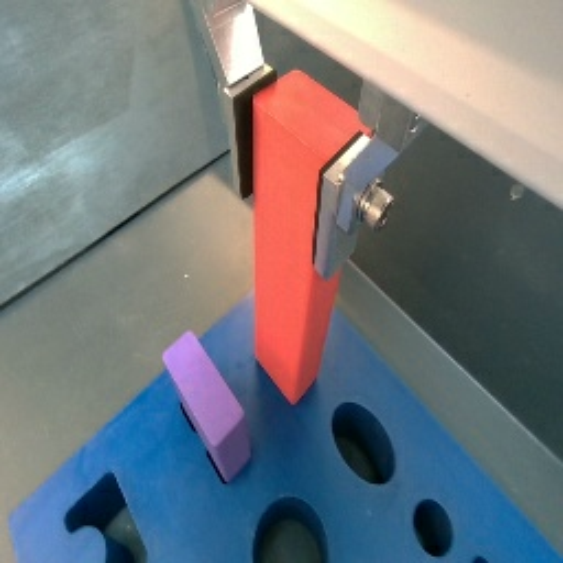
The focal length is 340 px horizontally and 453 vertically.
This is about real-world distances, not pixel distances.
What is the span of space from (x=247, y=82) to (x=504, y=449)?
279mm

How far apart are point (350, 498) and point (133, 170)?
338 millimetres

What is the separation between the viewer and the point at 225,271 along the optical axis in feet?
1.159

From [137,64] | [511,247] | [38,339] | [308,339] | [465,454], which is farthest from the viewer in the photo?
[137,64]

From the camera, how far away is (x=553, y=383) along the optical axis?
9.84 inches

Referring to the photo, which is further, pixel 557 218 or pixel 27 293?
pixel 27 293

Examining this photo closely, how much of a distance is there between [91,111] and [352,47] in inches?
14.88

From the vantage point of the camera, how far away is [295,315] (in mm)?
171

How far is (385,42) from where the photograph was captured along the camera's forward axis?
0.074 m

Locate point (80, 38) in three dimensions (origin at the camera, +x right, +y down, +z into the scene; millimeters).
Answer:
(-212, -198, 369)

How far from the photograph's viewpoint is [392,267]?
0.323 metres

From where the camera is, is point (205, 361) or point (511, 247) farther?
point (511, 247)

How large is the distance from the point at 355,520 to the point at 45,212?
1.174 feet

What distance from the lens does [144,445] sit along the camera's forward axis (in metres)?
0.222

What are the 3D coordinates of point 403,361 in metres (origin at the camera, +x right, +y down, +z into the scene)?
(0.113, 0.053, 0.301)

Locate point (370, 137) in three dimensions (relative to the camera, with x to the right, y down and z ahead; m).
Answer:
(0.032, -0.036, 0.113)

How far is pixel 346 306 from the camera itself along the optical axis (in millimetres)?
329

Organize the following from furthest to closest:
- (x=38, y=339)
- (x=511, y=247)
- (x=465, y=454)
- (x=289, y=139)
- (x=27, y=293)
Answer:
(x=27, y=293), (x=38, y=339), (x=511, y=247), (x=465, y=454), (x=289, y=139)

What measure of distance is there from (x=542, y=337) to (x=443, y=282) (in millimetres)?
74

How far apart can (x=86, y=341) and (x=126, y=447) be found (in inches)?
5.10

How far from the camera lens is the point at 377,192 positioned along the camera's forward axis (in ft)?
0.347

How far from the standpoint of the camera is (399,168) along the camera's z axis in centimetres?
29.3

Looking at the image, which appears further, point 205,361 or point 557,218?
point 557,218
